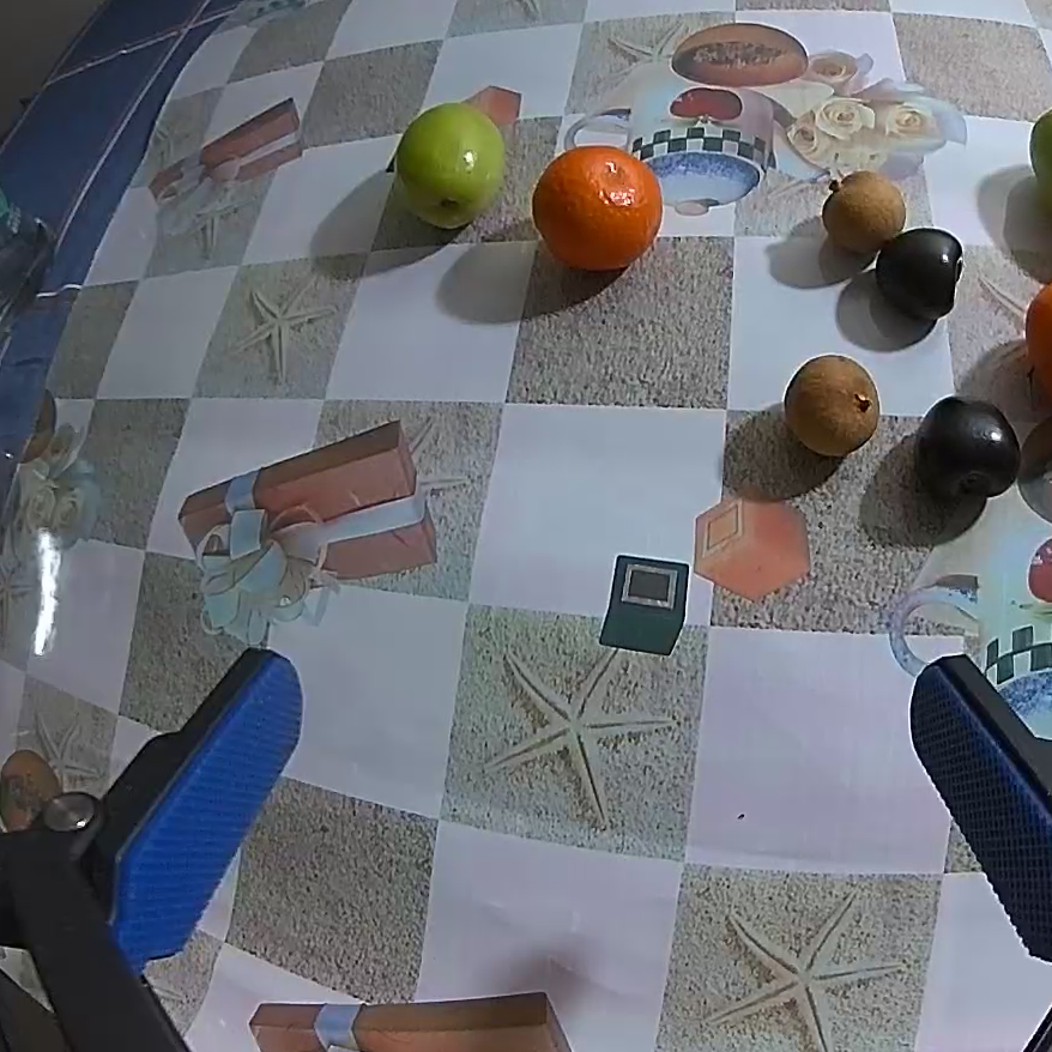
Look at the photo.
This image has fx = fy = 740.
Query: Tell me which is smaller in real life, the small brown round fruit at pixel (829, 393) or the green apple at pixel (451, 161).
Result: the small brown round fruit
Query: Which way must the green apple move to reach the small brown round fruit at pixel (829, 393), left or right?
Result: right
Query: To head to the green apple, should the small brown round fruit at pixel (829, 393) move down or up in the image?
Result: up
